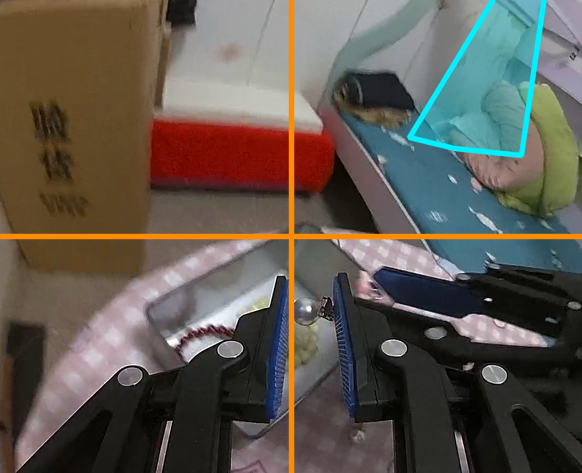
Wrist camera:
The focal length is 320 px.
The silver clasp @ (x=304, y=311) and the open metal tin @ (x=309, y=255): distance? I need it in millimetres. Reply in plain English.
A string stretched from the silver clasp @ (x=304, y=311) to the open metal tin @ (x=309, y=255) would measure 144 mm.
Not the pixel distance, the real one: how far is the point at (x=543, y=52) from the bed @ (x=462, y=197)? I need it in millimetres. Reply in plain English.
The distance separating the point at (x=543, y=52) and the bed @ (x=462, y=197) is roughly 1327 mm.
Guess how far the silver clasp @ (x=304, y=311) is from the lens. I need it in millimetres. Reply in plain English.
The estimated depth of the silver clasp @ (x=304, y=311) from the camera is 127 mm.
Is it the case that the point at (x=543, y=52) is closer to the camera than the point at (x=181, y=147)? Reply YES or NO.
NO.
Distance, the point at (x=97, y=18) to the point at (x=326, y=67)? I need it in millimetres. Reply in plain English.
Going straight from the point at (x=97, y=18) to the point at (x=326, y=67) covers 1167 mm.
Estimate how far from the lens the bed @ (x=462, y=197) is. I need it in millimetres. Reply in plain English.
Seen from the camera, the bed @ (x=462, y=197) lies at a depth of 1148 mm.
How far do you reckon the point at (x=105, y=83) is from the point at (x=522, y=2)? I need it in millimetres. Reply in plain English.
The point at (x=522, y=2) lies at a distance from the point at (x=105, y=83) of about 2101 mm.
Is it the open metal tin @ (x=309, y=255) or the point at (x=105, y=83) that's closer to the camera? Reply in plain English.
Comparing how far the open metal tin @ (x=309, y=255) and the point at (x=105, y=83) are from the camera, the nearer is the open metal tin @ (x=309, y=255).
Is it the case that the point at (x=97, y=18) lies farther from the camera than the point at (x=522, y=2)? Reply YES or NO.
NO.
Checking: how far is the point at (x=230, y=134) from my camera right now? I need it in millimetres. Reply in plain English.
The depth at the point at (x=230, y=134) is 1128 mm.
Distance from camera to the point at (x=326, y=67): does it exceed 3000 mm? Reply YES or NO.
NO.
